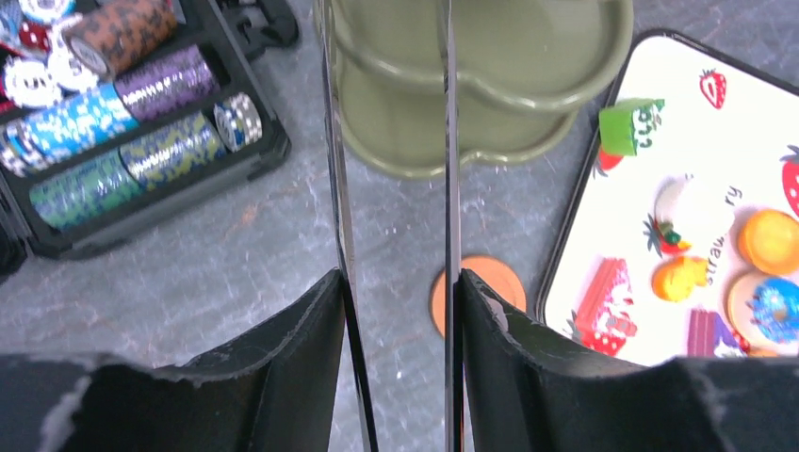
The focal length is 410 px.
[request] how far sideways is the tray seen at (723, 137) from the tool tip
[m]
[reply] right: 0.338
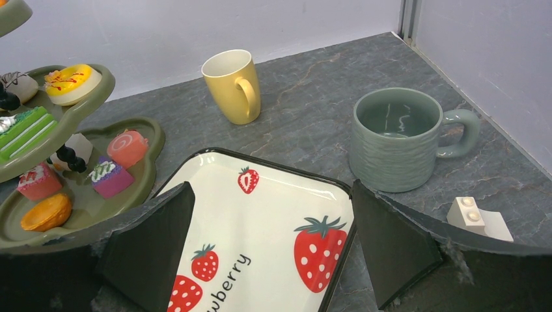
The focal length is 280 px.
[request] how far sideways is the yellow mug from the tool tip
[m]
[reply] left: 0.061
